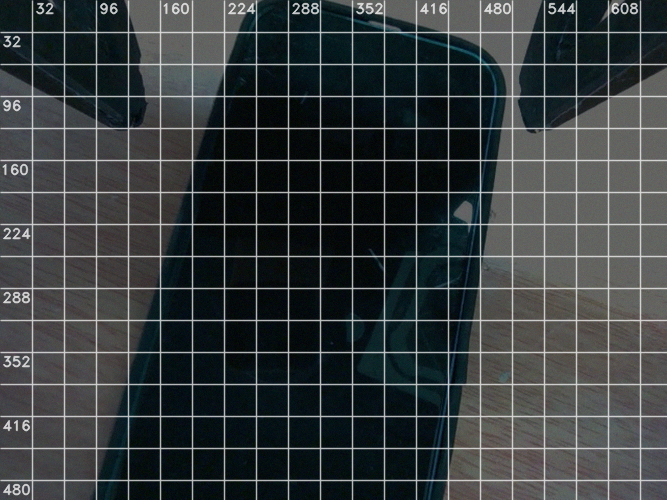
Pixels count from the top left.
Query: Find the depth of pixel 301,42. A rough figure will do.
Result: 110 millimetres.
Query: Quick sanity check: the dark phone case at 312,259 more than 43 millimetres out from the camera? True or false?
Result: True.
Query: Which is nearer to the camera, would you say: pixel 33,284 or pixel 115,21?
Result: Pixel 115,21.
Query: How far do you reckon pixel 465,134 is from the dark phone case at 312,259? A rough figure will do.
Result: 53 millimetres.
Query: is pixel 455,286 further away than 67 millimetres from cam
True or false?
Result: True.
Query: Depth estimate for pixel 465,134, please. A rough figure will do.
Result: 110 millimetres.
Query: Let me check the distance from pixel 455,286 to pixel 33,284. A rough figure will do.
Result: 107 millimetres.
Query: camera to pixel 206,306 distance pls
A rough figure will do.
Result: 96 millimetres.
